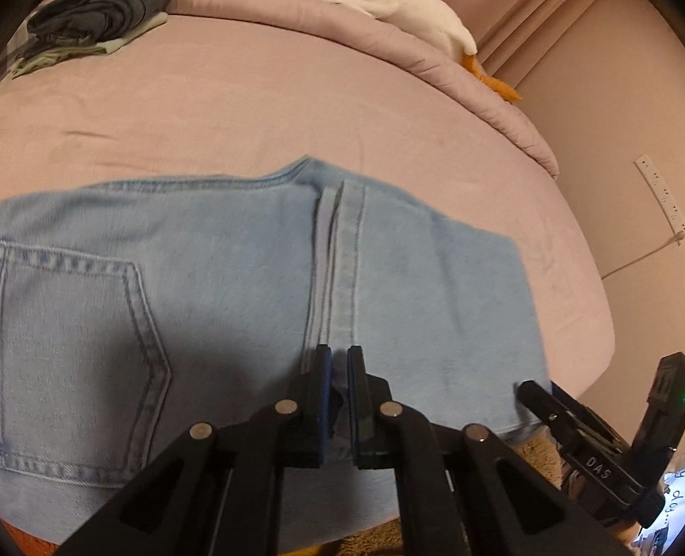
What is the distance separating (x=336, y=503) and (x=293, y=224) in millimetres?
147

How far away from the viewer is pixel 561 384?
0.750ft

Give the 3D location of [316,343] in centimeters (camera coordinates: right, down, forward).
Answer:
(-1.2, 3.1, 12.9)

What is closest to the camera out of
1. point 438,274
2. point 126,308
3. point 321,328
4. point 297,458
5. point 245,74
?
point 297,458

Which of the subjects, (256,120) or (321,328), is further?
(256,120)

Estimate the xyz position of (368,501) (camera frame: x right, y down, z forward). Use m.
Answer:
(0.013, 0.109, 0.102)

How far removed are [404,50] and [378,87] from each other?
0.726ft

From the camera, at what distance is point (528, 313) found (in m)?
0.214

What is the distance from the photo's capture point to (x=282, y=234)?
5.72 inches

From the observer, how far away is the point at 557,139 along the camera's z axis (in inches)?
38.12

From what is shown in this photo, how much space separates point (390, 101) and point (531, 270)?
29.8 centimetres

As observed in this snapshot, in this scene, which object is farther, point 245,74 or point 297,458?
point 245,74

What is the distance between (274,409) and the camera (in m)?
0.074

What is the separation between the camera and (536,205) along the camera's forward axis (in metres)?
0.431

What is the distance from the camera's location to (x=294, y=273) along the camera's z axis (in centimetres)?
13.9

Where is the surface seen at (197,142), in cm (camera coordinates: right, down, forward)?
(-10.3, -9.7, 16.1)

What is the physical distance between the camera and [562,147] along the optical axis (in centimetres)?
94.9

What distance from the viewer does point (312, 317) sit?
133 mm

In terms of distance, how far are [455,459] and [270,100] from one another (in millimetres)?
288

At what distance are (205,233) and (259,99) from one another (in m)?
0.170

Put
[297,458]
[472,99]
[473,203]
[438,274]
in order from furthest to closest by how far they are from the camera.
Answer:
1. [472,99]
2. [473,203]
3. [438,274]
4. [297,458]

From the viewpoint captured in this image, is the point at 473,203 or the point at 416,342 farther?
the point at 473,203
